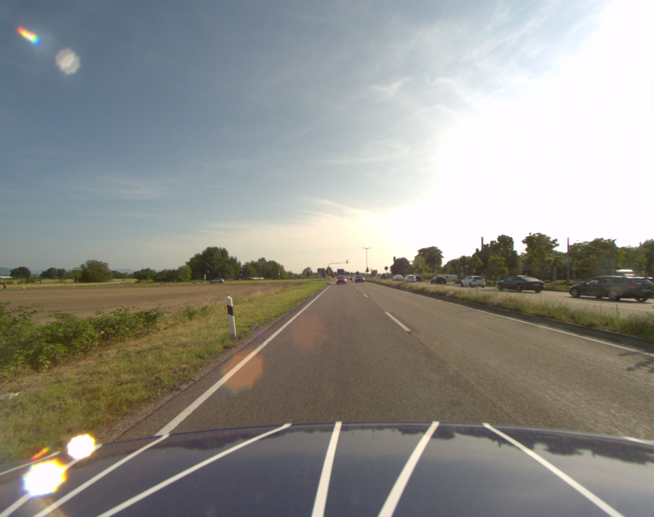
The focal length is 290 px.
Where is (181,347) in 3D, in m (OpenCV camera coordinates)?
(-3.56, 2.19, 7.08)

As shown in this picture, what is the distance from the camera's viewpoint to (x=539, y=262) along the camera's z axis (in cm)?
3275

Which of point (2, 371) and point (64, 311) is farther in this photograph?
point (64, 311)

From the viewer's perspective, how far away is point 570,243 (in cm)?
5726

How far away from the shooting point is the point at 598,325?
22.1ft

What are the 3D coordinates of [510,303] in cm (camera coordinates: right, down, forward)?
(686, 169, 1035)

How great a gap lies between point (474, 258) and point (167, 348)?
5290 centimetres

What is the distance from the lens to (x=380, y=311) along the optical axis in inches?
489

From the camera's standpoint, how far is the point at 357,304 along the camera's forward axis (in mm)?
15521

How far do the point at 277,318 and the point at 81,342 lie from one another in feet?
19.2

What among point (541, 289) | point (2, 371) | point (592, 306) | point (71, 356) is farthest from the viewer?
point (541, 289)

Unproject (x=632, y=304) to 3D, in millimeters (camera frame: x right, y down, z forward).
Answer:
(15971, 2396, 14180)

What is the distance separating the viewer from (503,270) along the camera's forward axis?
1657 inches

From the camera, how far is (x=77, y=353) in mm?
7228

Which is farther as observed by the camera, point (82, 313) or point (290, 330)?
point (82, 313)

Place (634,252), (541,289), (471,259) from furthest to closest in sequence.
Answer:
(634,252) > (471,259) > (541,289)

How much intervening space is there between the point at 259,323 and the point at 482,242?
2597 inches

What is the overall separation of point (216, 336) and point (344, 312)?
5694mm

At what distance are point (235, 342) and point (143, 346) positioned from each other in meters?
2.62

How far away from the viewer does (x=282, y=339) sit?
756cm

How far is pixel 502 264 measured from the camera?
1646 inches

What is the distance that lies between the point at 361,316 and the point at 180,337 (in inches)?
248

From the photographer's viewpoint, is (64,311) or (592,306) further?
(64,311)
